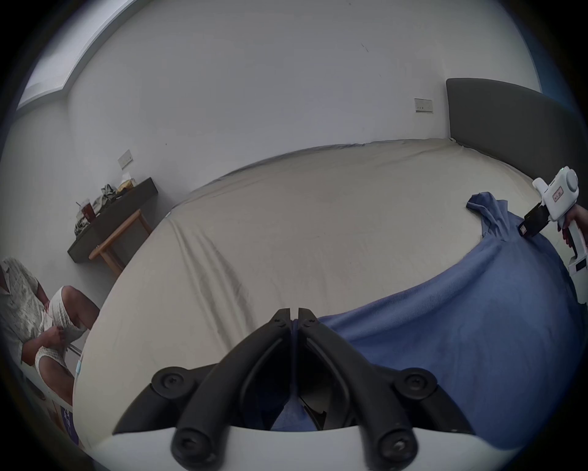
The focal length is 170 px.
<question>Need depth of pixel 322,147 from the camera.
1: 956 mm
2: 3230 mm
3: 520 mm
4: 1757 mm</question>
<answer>1: 956 mm</answer>
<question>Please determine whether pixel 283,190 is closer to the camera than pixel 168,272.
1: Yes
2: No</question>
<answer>2: No</answer>
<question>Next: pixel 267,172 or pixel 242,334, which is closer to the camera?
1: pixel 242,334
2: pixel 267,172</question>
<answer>1: pixel 242,334</answer>
